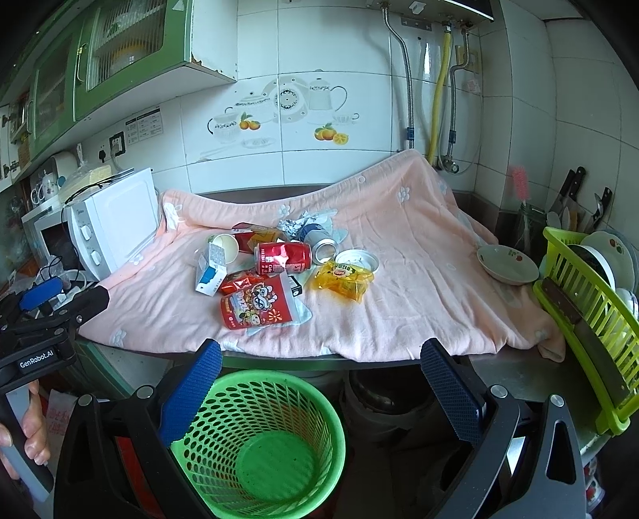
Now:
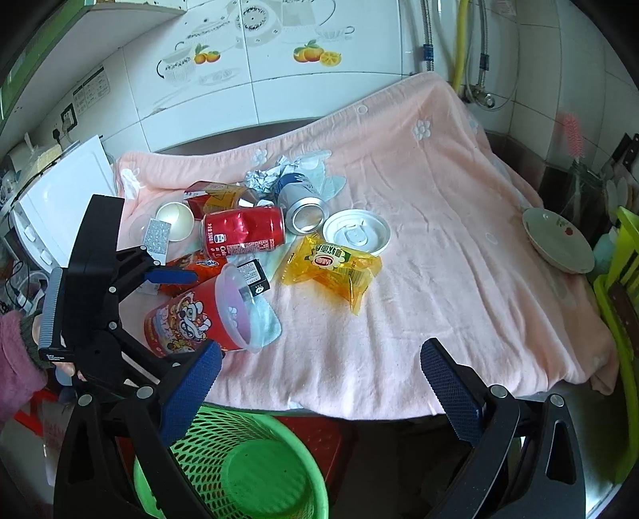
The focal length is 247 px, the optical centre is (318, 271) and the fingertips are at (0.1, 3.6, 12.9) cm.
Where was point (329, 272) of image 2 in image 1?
[342, 282]
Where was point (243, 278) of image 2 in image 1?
[288, 282]
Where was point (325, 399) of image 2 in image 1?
[344, 344]
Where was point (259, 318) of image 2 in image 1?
[296, 309]
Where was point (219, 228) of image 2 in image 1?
[269, 253]
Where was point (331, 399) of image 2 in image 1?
[347, 345]
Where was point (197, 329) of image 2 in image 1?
[267, 301]
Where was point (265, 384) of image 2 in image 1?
[306, 338]
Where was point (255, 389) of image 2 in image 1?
[299, 342]
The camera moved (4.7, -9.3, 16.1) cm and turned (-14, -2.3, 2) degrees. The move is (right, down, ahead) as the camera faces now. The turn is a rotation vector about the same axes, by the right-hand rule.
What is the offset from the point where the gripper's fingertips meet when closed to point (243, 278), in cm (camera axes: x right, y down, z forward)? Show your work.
Same point in image 1: (288, 282)
Lens distortion: small
With the camera's turn undone = (288, 282) rotated by (14, 2.3, -2) degrees = (297, 222)
Parallax in y = 222 - 278 = -56 px
Pixels from centre = 222 - 271 = -49 px
Depth = (focal length * move down - pixels from centre * move ahead) / parallax = (247 * (-9.3) - (-49) * 16.1) / (-56) = (-2297.1 - (-788.9)) / (-56) = -1508.2 / (-56) = 26.9 cm
Right of the camera ~ -8.5 cm
Down from the camera ~ 0.8 cm
Offset = (right, down, depth) - fingertips = (-8.5, 0.8, 26.9) - (0.1, 3.6, 12.9) = (-8.6, -2.8, 14.0) cm
If I closed now, would that point be between the fingertips? no
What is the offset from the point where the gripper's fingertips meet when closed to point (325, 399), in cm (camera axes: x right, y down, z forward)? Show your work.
Same point in image 1: (344, 344)
Lens distortion: too large to triangulate
Depth ~ 19.5 cm
Right of the camera ~ 0.6 cm
Down from the camera ~ 11.1 cm
Offset = (right, down, depth) - fingertips = (0.6, 11.1, 19.5) - (0.1, 3.6, 12.9) = (0.5, 7.5, 6.6) cm
If I closed now, would that point be between the fingertips? no
